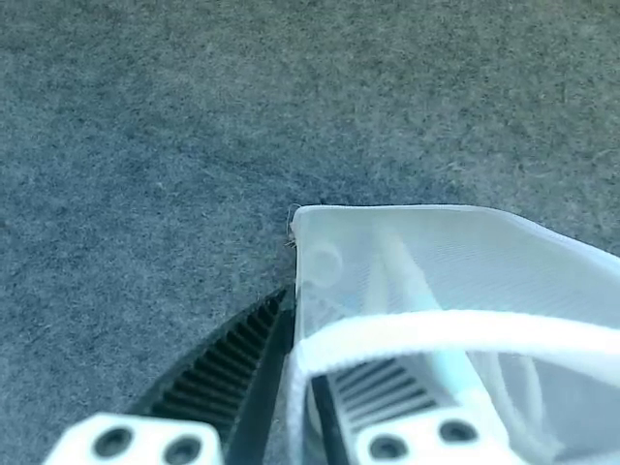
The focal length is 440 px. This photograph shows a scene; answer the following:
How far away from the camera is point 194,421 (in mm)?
81

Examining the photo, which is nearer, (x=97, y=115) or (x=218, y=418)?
(x=218, y=418)

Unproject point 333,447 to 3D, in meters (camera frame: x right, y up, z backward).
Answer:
(0.004, -0.040, -0.084)

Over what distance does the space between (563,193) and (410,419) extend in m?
0.254

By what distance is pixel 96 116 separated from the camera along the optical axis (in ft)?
0.942

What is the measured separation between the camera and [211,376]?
9.5cm

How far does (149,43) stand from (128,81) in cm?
3.2

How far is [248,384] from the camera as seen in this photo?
9.5 cm

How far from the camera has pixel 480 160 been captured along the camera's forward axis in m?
0.282

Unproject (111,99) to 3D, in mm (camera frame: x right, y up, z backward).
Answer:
(-132, 91, -290)

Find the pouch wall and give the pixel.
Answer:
(436, 281)

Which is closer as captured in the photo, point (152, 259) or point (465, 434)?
point (465, 434)

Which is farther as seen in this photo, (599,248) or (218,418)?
(599,248)

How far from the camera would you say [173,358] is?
25.4 centimetres

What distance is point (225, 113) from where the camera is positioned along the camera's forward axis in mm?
289

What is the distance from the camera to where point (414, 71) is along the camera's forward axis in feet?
0.972

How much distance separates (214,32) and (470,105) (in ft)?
0.591

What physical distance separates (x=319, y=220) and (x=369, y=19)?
0.497 feet
